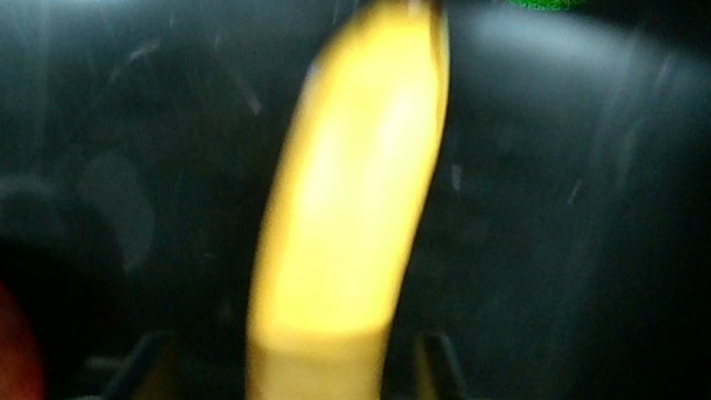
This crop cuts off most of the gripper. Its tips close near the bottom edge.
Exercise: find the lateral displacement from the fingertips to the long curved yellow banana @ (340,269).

From here, 1.2 centimetres right.

